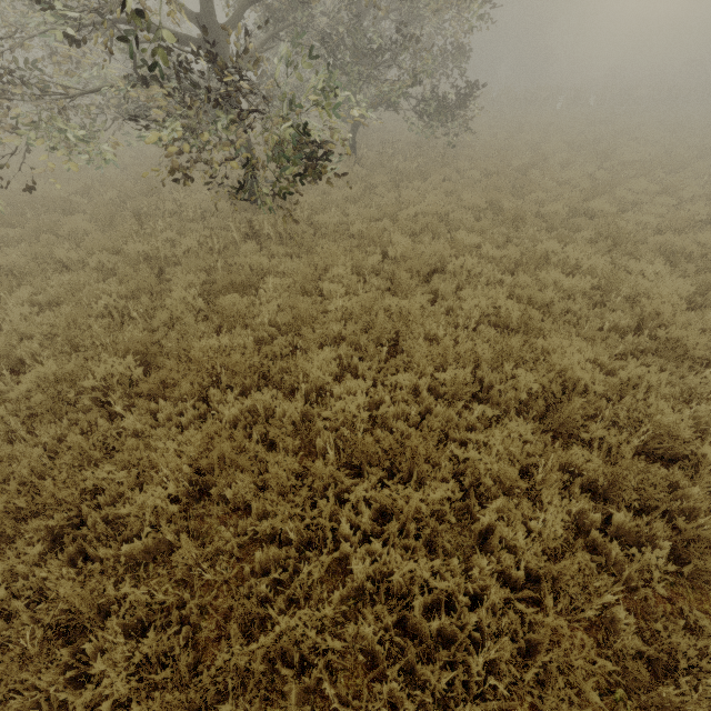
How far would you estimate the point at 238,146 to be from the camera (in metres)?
5.97

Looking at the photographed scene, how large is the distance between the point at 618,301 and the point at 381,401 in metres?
4.95

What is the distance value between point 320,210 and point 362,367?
650cm

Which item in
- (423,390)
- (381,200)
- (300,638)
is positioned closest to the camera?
(300,638)

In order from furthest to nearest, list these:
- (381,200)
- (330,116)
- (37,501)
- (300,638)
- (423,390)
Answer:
(381,200) > (330,116) > (423,390) > (37,501) > (300,638)

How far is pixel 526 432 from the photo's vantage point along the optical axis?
4.21m

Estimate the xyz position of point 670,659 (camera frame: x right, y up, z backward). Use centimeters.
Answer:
(242, -234, -273)

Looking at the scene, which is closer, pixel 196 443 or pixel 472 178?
pixel 196 443

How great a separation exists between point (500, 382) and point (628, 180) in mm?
11593

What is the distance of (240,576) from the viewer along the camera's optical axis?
3398 mm

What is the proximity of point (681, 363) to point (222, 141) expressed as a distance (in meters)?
8.26

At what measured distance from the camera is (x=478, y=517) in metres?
3.67

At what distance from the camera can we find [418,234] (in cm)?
912

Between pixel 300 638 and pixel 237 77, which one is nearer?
pixel 300 638

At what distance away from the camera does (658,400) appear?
469 cm

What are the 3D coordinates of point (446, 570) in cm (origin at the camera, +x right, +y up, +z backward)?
(82, -194, -321)

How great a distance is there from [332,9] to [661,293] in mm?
11627

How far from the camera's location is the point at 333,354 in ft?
17.0

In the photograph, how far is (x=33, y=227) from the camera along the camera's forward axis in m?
8.77

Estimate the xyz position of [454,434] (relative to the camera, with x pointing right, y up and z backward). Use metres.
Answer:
(1.21, -0.97, -4.34)

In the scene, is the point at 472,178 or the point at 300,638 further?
the point at 472,178

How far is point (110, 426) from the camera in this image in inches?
175

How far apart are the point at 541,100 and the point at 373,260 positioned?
1215 inches
